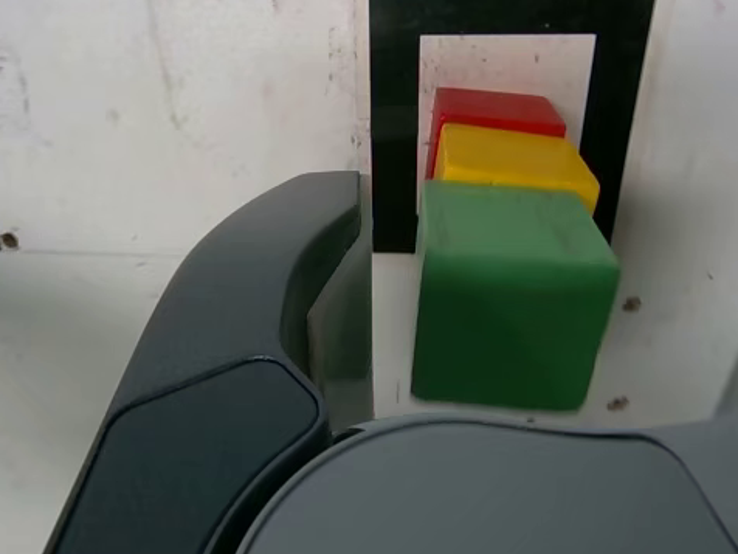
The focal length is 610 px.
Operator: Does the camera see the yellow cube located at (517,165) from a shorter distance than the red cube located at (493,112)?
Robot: yes
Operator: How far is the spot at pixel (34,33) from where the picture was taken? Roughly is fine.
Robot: 0.22 m
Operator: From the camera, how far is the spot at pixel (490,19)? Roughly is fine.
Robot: 0.21 m
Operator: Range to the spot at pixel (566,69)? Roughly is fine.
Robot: 0.21 m
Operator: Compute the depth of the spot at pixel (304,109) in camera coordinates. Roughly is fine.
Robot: 0.23 m
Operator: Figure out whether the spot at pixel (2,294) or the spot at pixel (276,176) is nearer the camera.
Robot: the spot at pixel (276,176)
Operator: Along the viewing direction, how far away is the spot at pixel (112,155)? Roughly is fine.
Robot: 0.24 m
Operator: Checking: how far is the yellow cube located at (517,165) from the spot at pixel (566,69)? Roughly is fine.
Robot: 0.08 m
